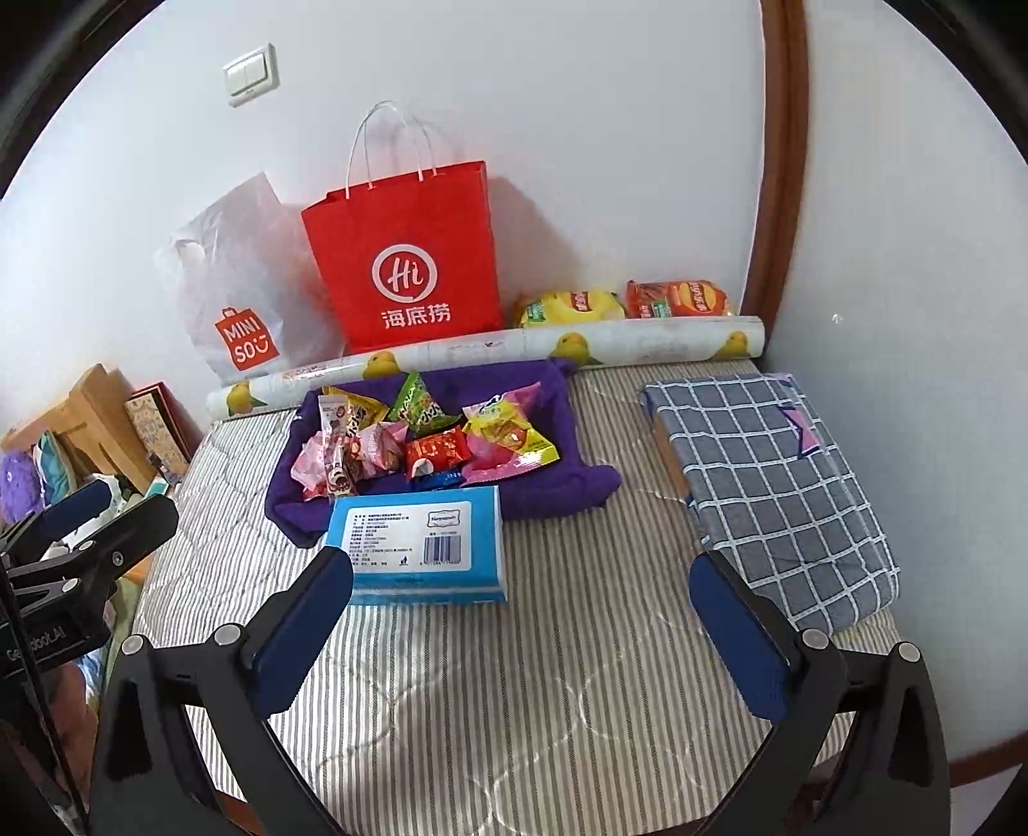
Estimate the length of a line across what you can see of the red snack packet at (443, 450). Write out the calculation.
Physical size ≈ 6.6 cm
Edge pixels: (406, 462), (467, 444)
Apparent size = sqrt((467 - 406)^2 + (462 - 444)^2) = 64 px
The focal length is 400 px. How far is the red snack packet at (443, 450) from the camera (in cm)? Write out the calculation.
Distance = focal length * physical size / apparent size = 400 * 6.6 / 64 = 41.2 cm
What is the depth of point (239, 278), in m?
0.383
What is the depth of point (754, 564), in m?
0.291
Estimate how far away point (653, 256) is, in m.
0.582
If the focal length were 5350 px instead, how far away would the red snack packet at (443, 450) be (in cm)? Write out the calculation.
Distance = focal length * physical size / apparent size = 5350 * 6.6 / 64 = 551.7 cm
